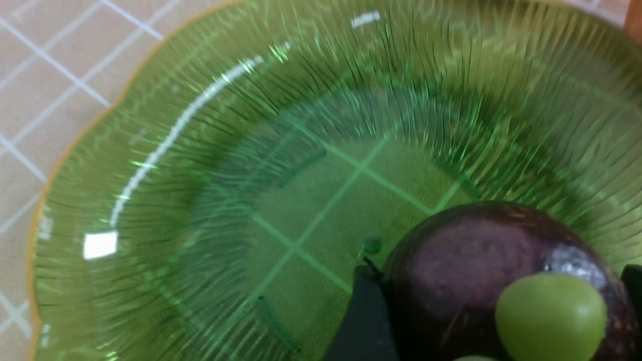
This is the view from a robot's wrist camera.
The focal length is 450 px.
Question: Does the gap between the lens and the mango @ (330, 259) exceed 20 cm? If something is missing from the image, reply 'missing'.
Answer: missing

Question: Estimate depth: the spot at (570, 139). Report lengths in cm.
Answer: 19.9 cm.

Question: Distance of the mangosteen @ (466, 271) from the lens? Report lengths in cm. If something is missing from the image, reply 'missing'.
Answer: 9.7 cm.

